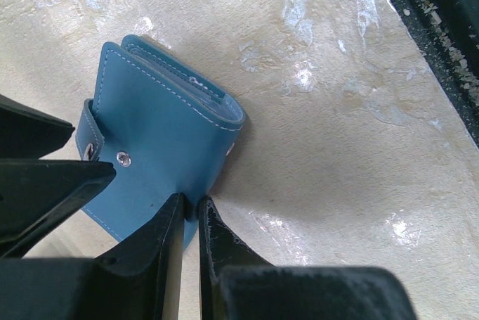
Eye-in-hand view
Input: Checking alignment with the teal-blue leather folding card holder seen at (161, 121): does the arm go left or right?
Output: With the gripper as reference, the teal-blue leather folding card holder seen at (161, 121) sits to the left.
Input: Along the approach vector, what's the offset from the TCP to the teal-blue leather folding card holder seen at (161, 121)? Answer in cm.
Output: The forward offset of the teal-blue leather folding card holder seen at (161, 121) from the gripper's fingertips along the tool axis is 2.2 centimeters.
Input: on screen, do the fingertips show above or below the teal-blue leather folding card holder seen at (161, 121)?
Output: In the image, the fingertips are below the teal-blue leather folding card holder seen at (161, 121).
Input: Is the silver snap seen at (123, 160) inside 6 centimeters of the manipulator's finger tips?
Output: Yep.
